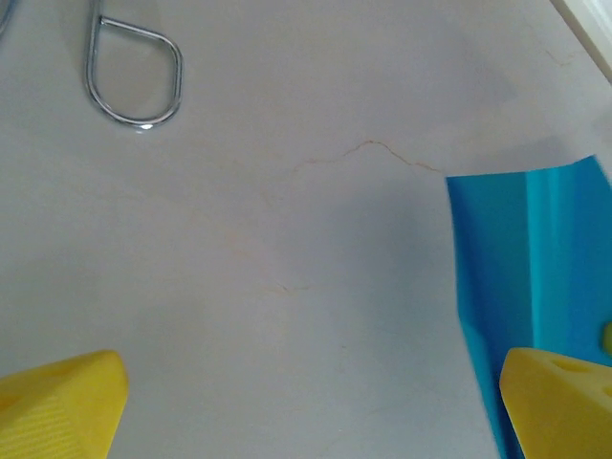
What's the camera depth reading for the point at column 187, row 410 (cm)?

around 16.8cm

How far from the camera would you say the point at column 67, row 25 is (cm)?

around 15.4cm

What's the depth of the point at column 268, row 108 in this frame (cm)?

around 20.6cm

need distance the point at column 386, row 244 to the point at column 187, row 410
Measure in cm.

around 14.8cm

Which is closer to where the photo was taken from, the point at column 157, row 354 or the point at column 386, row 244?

the point at column 157, row 354

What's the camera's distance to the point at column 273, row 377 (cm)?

around 19.2cm

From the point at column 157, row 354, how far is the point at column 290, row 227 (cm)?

around 9.0cm

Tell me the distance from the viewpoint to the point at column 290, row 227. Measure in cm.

around 20.6cm

